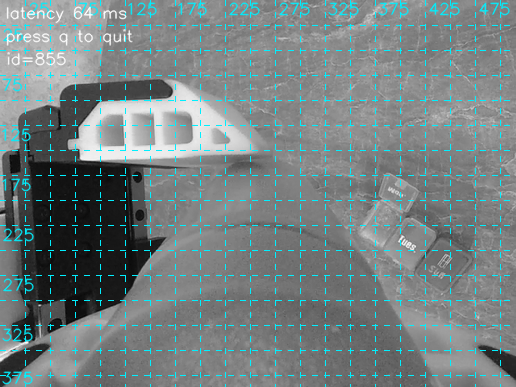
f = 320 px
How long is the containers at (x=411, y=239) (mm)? around 41 millimeters
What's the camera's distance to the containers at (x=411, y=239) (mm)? Approximately 262 millimeters.
